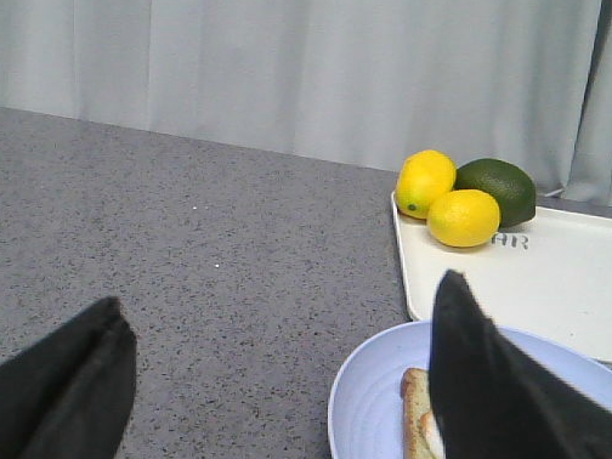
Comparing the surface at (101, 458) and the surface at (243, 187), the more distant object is the surface at (243, 187).
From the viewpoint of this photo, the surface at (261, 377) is 39.9 centimetres away.
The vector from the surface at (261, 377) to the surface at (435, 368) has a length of 30.1 centimetres.
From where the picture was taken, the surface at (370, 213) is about 64.2 centimetres away.
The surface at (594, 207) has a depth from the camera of 76.5 centimetres.
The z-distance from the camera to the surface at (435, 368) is 11.2 centimetres.
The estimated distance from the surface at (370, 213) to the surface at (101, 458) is 55.8 centimetres.
